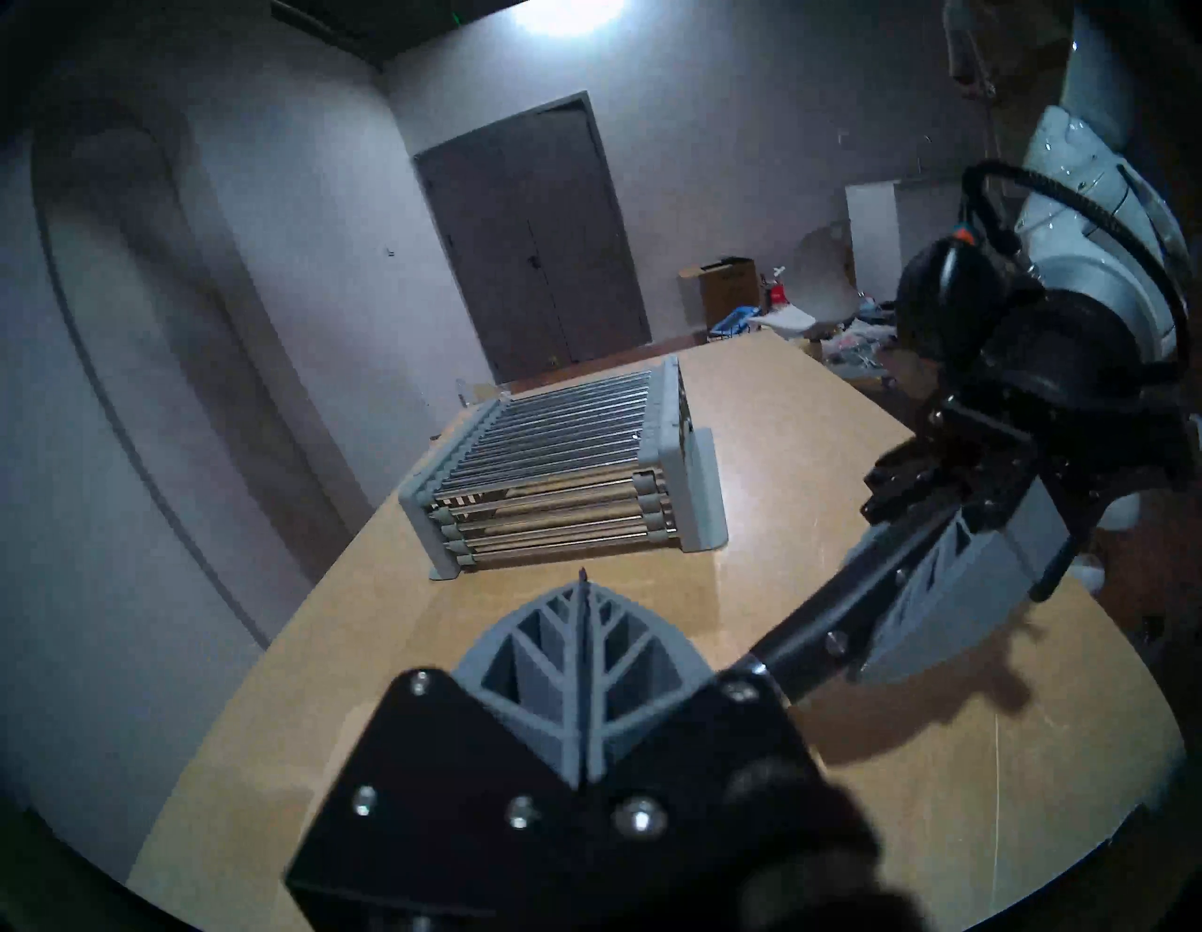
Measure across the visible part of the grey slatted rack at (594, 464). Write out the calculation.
Physical span ≈ 30.1 cm
Opposite edges: (399, 496), (713, 449)
Apparent span = √((713 − 399)² + (496 − 449)²) = 317 px
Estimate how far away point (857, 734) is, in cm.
18.8
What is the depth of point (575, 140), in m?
3.475
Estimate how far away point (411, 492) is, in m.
0.359
